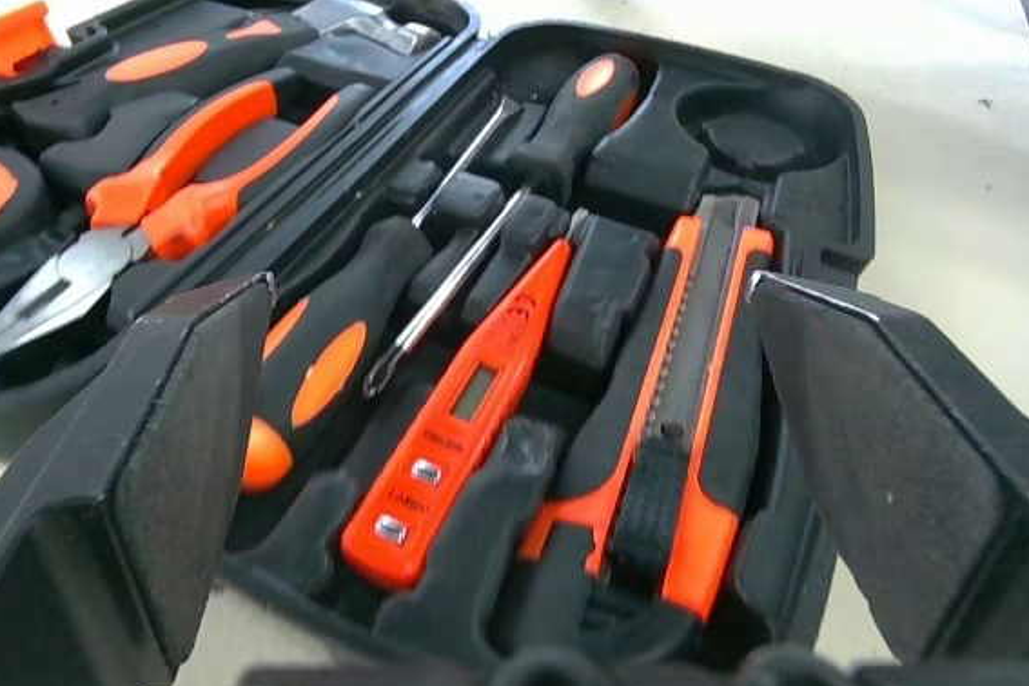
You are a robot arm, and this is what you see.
How wide is the slim orange tester, so I know how far to open the claw? I need it in millimetres. It's about 18 mm across.
which is deeper the utility knife or the hammer The hammer is further.
How far from the camera would you say the slim orange tester is? I need it in millimetres. About 162 mm.
